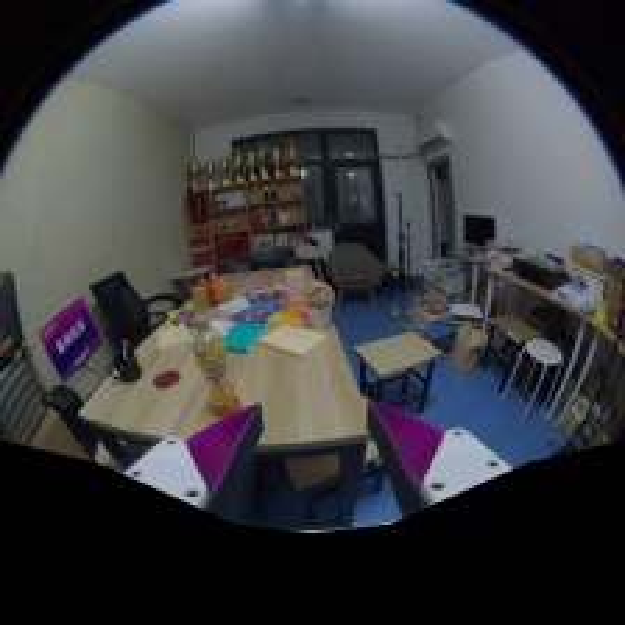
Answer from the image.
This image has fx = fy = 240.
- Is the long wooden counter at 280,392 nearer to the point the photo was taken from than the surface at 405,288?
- Yes.
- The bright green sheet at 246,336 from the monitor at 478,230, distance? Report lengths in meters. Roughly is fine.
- Somewhere around 2.74 m.
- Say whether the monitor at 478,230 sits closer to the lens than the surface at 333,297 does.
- No.
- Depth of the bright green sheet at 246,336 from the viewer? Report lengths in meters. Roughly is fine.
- Maybe 0.83 m.
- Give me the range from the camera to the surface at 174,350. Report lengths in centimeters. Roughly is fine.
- 79 cm or so.
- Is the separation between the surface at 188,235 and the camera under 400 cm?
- Yes.
